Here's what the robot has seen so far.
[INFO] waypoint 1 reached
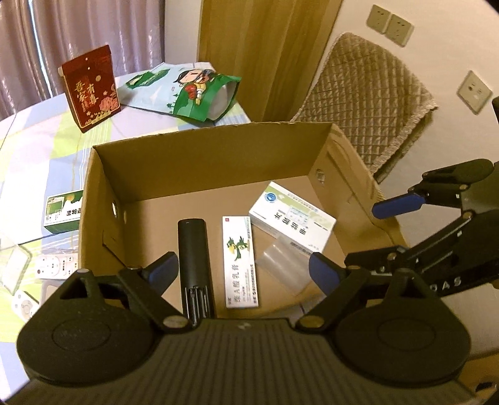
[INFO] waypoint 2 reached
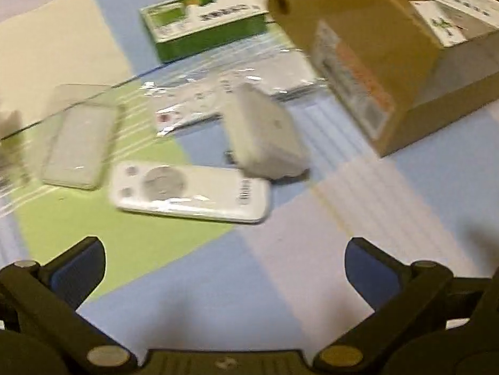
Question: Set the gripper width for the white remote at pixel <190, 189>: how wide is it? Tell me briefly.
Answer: roughly 3.9 cm

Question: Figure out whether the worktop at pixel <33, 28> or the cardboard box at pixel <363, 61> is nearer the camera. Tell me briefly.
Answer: The cardboard box, I think.

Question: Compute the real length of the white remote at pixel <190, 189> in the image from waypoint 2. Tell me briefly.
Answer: Best guess, 11.8 cm.

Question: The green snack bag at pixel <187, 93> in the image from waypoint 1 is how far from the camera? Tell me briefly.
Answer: 41.8 cm or so.

